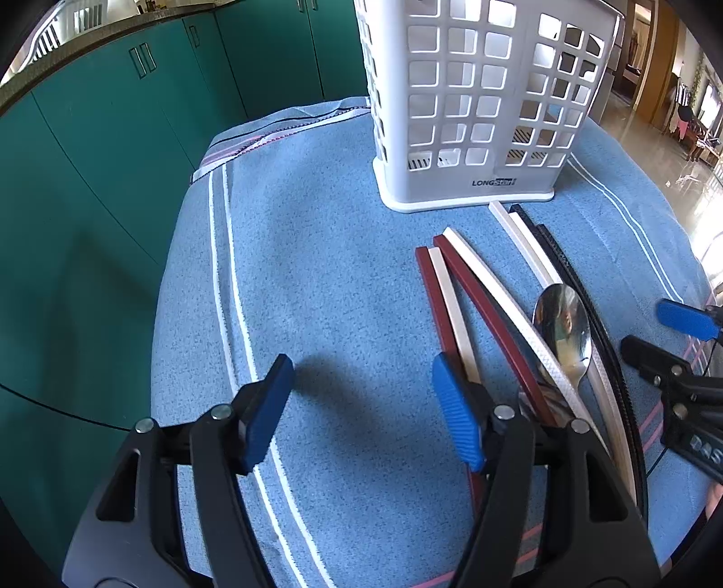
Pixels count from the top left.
Q1. For this image, determine the depth of the point at 298,313. In cm, please.
A1. about 14.4 cm

Q2. For this image, determine the depth of the point at 456,211. In cm, please.
A2. about 17.1 cm

Q3. For this image, determine the depth of the point at 179,339. In cm, please.
A3. about 14.2 cm

Q4. For this image, determine the depth of the point at 334,188. In cm, please.
A4. about 18.8 cm

Q5. For this image, determine the depth of the point at 379,263. In cm, please.
A5. about 15.6 cm

Q6. For this image, determine the depth of the point at 260,200. In cm, please.
A6. about 18.9 cm

